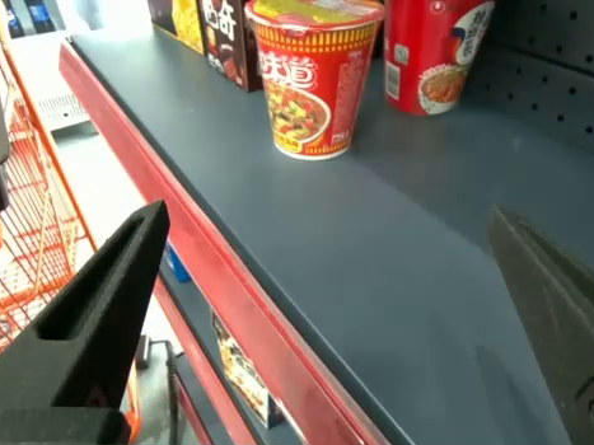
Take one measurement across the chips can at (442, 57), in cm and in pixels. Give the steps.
Actual size ≈ 8.2 cm
Edges: (386, 57), (473, 57)
Size in the image = 473 - 386 = 87 px
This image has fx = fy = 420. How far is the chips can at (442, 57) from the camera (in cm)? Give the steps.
Depth = focal length × actual size / size in the image = 420 × 8.2 / 87 = 39.6 cm
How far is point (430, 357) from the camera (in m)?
0.24
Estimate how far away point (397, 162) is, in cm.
37.5
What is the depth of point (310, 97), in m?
0.34
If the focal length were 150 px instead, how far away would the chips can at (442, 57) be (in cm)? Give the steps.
Depth = focal length × actual size / size in the image = 150 × 8.2 / 87 = 14.1 cm
